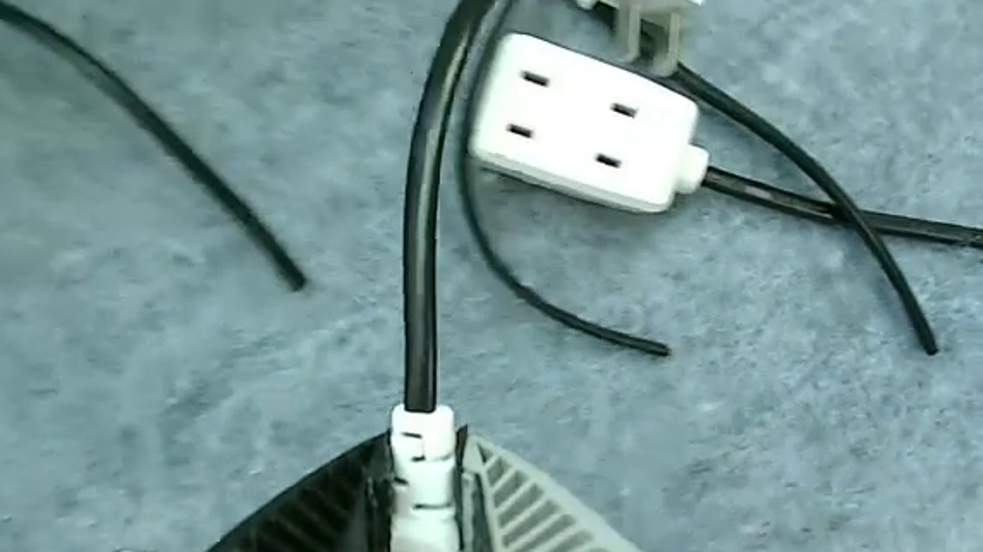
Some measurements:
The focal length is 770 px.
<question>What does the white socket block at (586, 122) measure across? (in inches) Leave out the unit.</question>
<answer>1.2</answer>
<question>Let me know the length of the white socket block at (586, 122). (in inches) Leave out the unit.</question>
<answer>2.3</answer>
